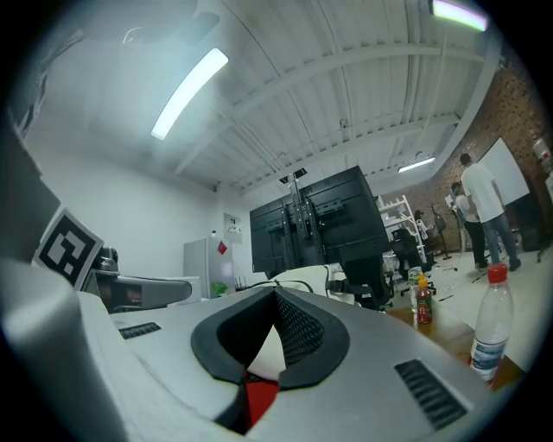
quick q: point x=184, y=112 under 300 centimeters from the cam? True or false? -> true
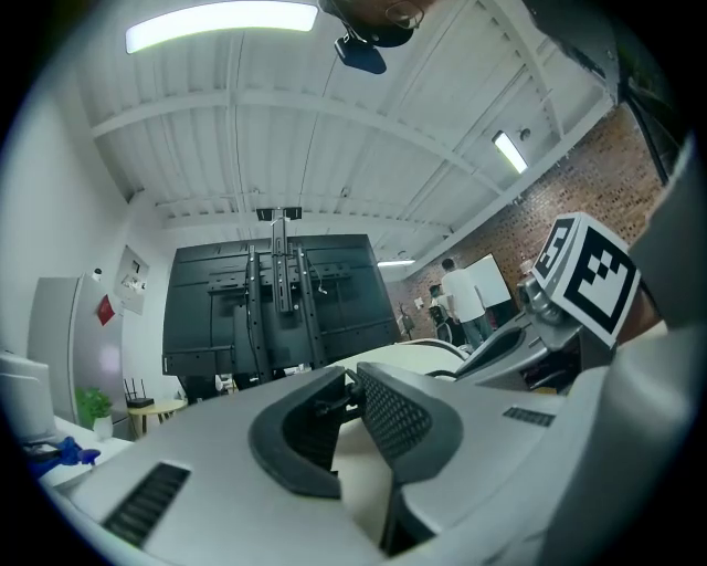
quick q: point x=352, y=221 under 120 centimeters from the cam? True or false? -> false
